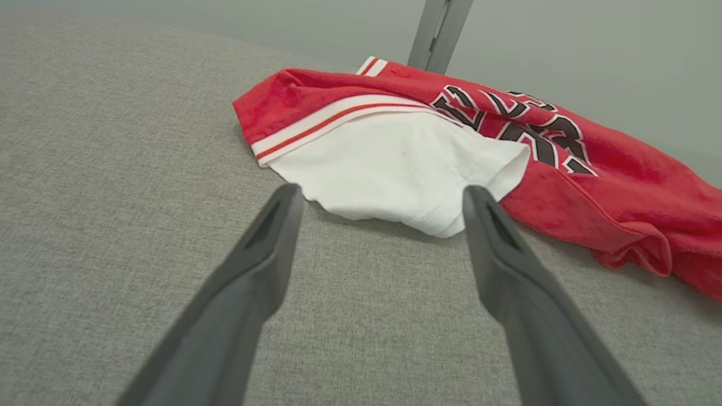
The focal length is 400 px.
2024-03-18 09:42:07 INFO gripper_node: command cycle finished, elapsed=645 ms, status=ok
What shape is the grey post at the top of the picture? It is a long, straight, narrow strip that leans slightly to the right.
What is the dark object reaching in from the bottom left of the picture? It looks like one of the gripper's fingers.
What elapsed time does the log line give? 645 ms
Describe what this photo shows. A red garment with black and white lettering lies crumpled on a grey, fabric-like surface, next to white cloth. Two dark gripper fingers reach in from the bottom, and a plain pale wall or panel with a grey post is behind.
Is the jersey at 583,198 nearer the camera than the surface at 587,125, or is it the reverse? The nearer one is the jersey at 583,198.
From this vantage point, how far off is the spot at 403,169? About 24.2 centimeters.
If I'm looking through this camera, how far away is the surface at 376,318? It's about 19.8 centimeters away.
